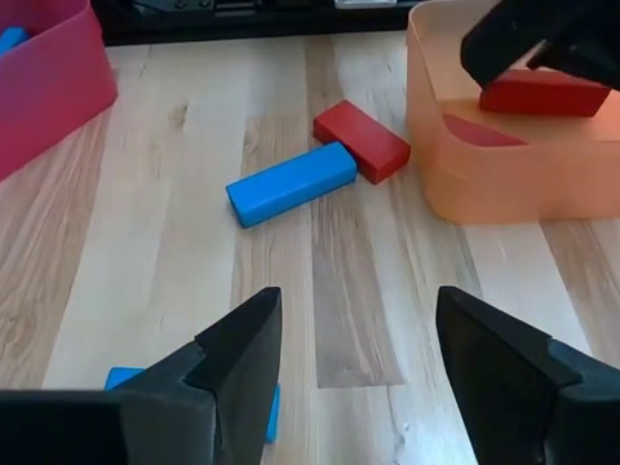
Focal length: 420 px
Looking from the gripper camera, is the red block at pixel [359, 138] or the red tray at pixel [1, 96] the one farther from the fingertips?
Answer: red tray
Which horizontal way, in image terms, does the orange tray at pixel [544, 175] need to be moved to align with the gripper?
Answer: left
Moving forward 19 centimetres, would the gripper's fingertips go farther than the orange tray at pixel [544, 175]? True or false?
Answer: true
